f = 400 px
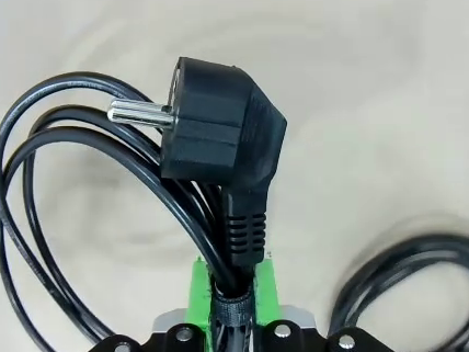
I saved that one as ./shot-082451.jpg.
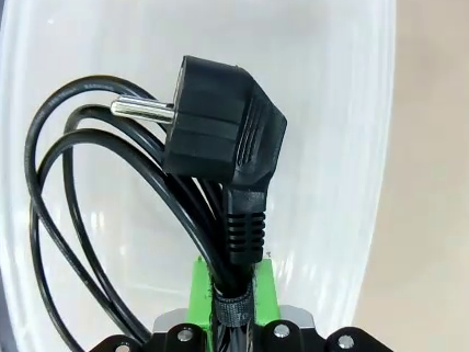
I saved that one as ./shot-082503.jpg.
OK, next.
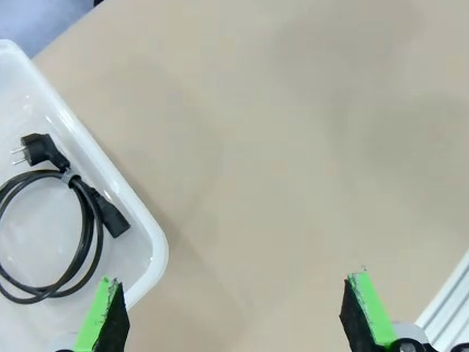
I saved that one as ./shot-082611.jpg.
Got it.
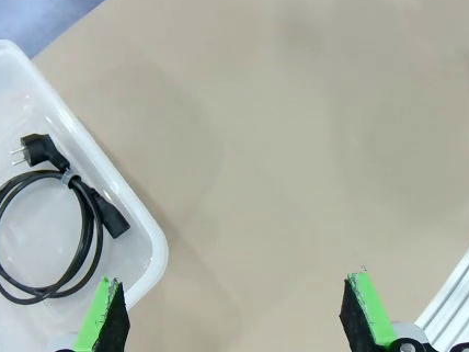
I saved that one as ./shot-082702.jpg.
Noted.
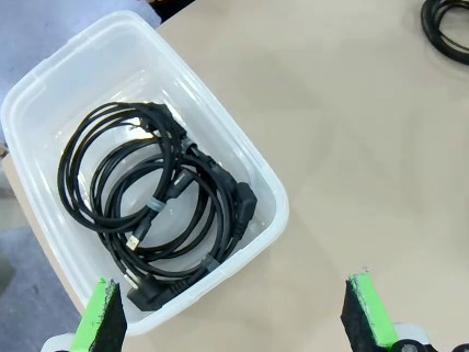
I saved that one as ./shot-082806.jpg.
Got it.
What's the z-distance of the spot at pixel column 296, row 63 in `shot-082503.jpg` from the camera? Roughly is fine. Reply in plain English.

Maybe 292 millimetres.

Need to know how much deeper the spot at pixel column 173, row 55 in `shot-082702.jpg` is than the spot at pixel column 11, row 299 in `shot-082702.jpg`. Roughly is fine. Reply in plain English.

Looks like 138 millimetres.

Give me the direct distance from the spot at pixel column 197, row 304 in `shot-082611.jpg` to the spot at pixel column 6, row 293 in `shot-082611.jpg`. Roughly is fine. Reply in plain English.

I'd say 211 millimetres.

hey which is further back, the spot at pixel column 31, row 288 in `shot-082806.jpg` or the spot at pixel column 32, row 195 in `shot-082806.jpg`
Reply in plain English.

My answer is the spot at pixel column 31, row 288 in `shot-082806.jpg`.

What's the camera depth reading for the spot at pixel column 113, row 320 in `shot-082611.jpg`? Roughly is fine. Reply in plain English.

The spot at pixel column 113, row 320 in `shot-082611.jpg` sits about 123 millimetres away.

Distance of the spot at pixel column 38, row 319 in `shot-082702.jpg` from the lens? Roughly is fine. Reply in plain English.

Roughly 395 millimetres.

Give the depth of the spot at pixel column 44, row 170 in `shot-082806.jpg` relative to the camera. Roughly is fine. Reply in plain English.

435 millimetres.

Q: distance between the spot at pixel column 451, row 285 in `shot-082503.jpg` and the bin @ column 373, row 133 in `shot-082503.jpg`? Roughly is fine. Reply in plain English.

They're about 224 millimetres apart.

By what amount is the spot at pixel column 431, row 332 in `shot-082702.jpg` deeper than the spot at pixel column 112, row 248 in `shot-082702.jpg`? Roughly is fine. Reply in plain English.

Something like 110 millimetres.

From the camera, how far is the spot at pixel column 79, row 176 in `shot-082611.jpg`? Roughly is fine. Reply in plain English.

I'd estimate 413 millimetres.

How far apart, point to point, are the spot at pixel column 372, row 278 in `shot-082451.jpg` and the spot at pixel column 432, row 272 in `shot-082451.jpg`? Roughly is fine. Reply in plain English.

I'd say 59 millimetres.

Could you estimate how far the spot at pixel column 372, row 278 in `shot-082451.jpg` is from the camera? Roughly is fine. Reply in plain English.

Roughly 248 millimetres from the viewpoint.

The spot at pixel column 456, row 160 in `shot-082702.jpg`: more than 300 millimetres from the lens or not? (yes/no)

Yes.

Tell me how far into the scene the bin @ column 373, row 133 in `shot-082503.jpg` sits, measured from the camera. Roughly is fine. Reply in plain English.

Maybe 194 millimetres.

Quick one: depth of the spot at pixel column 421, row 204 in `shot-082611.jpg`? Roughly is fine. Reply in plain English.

Estimated at 445 millimetres.

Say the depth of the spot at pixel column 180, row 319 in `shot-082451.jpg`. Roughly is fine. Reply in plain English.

117 millimetres.

